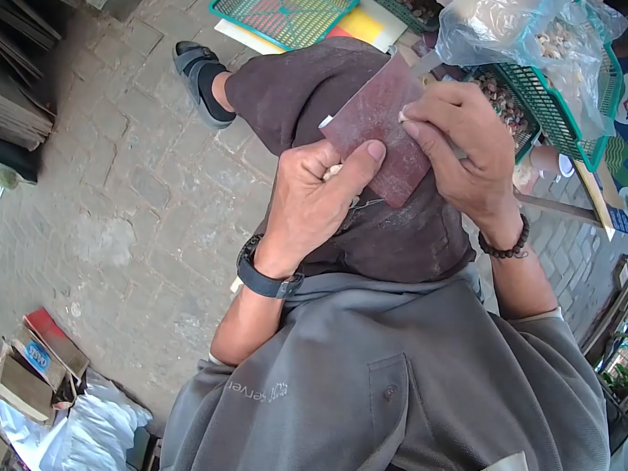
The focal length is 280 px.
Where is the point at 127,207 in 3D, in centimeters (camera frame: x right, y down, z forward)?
(-68.2, -9.9, 85.0)

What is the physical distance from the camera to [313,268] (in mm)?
366

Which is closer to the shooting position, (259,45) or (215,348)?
(215,348)

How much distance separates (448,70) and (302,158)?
68.0 cm

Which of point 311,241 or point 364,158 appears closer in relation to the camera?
point 364,158

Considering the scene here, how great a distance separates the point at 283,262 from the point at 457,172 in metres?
0.163

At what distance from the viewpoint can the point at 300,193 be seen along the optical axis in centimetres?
21.2

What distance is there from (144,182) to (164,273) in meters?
0.331

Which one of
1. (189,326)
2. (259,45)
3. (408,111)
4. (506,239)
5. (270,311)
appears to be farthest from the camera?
(189,326)

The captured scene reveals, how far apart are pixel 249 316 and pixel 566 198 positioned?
4.934 feet

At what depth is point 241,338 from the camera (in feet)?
0.945

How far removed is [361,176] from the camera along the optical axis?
7.82 inches

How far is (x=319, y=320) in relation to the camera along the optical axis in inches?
11.25

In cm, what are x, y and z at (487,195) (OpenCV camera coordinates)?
(13.2, -3.1, 18.4)

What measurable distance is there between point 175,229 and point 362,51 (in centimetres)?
85.7

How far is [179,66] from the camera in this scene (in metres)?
0.511

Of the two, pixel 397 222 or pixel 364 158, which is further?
pixel 397 222

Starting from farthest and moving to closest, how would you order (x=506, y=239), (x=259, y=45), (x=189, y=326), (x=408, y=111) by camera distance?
1. (x=189, y=326)
2. (x=259, y=45)
3. (x=506, y=239)
4. (x=408, y=111)

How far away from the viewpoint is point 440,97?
0.175 metres

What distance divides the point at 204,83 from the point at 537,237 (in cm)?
139.4

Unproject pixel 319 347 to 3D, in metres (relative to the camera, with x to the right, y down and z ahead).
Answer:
(0.004, 0.109, 0.257)

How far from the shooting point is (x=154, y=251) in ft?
2.936

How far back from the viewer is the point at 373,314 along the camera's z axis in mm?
303
